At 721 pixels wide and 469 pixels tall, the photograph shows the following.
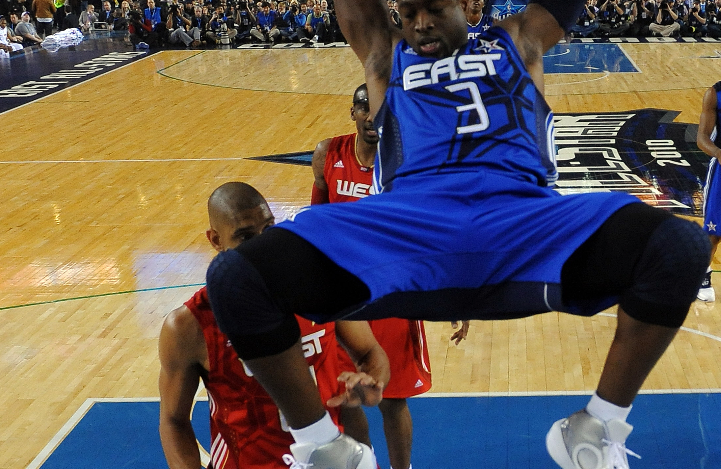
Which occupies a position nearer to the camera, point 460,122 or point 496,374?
point 460,122

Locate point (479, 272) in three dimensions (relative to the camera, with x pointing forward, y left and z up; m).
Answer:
(2.39, -0.25, -0.08)

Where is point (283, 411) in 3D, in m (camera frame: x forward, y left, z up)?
(2.55, 0.17, -0.40)

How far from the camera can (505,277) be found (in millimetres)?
2385

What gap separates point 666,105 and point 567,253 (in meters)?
13.7

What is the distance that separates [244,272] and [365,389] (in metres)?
0.89

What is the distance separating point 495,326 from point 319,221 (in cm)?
570

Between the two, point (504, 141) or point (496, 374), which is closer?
point (504, 141)

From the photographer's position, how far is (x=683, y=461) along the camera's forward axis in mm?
5601

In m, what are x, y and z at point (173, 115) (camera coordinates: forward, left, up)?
(16.21, 2.61, 1.68)

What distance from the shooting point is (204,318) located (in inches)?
132

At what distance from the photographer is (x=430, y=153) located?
2634 mm

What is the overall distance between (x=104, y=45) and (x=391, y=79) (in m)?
23.6

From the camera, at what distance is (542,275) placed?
7.70ft

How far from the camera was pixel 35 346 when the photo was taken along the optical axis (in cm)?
771

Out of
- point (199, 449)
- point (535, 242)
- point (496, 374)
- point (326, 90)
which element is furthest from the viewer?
point (326, 90)

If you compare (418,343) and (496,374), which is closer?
(418,343)

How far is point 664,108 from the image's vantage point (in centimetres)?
1517

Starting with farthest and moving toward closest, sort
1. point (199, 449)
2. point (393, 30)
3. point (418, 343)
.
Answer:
point (418, 343), point (199, 449), point (393, 30)

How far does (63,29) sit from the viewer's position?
1053 inches

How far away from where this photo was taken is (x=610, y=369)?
248 centimetres

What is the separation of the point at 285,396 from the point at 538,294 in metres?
0.60

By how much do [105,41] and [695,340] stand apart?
21.0 m
